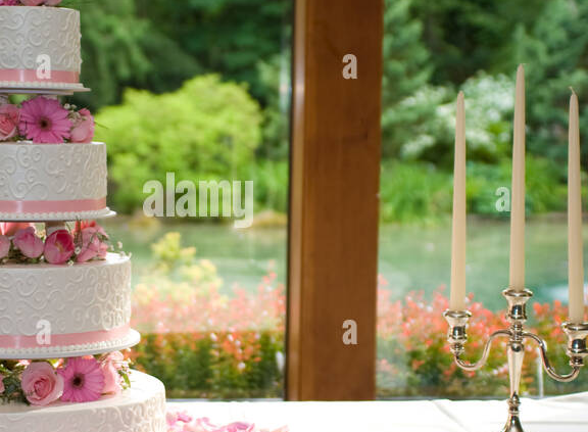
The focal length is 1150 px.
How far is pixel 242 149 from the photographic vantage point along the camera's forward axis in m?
4.39

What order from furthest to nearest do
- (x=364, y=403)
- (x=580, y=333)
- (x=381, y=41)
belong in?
(x=381, y=41), (x=364, y=403), (x=580, y=333)

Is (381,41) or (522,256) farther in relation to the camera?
(381,41)

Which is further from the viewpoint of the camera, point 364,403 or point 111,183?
point 111,183

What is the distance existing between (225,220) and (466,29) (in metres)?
1.19

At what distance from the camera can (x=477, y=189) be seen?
452 centimetres

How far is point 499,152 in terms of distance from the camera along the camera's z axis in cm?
454

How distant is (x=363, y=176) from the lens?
164 inches

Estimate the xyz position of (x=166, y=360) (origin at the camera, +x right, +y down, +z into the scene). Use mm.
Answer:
(-483, 548, 4344)

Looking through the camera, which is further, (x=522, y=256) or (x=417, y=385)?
(x=417, y=385)

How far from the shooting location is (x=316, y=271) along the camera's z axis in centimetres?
415

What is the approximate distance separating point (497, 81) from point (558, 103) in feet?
0.89

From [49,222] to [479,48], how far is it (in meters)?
2.56

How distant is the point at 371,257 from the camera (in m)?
4.19

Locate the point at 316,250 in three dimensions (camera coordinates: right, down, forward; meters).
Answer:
(0.08, 0.12, 4.15)

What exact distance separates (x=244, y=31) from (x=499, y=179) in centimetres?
113

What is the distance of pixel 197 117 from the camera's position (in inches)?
173

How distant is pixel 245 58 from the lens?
4.40 m

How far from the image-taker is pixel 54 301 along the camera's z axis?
2.24m

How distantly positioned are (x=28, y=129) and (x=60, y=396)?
1.83ft

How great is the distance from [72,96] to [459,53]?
4.92ft

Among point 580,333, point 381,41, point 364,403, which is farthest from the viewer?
point 381,41

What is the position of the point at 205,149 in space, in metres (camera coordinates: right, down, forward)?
(-0.34, -0.25, 4.39)
